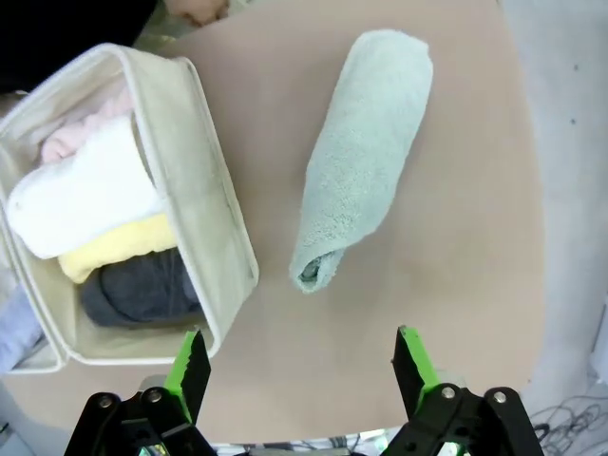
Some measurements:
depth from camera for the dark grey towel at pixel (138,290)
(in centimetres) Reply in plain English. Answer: The estimated depth of the dark grey towel at pixel (138,290) from the camera is 34.2cm.
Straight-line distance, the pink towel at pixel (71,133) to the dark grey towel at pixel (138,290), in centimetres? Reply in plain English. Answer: The estimated distance from the dark grey towel at pixel (138,290) to the pink towel at pixel (71,133) is 18.4cm.
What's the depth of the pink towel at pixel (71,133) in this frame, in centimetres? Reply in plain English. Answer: The distance from the camera to the pink towel at pixel (71,133) is 28.9cm.
